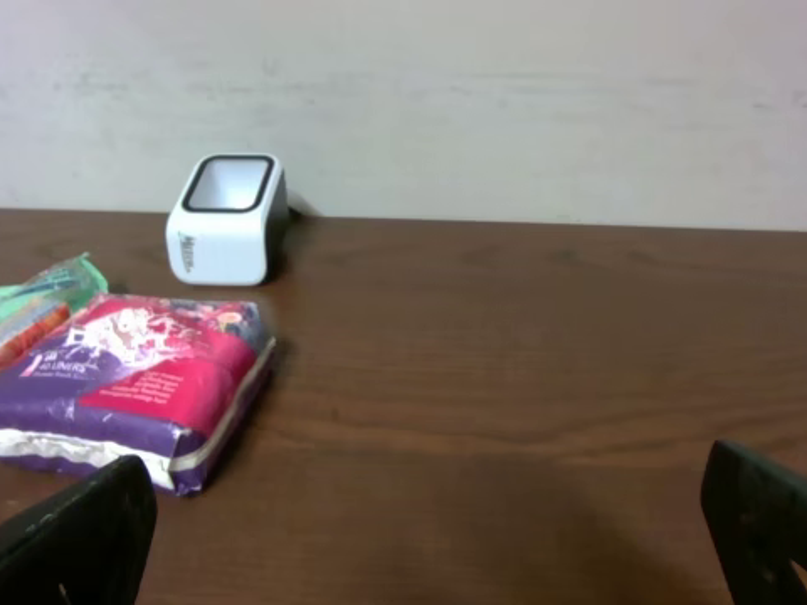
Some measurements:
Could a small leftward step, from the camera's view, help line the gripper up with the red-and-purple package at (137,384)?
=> yes
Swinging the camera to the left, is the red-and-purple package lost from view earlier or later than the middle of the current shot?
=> later
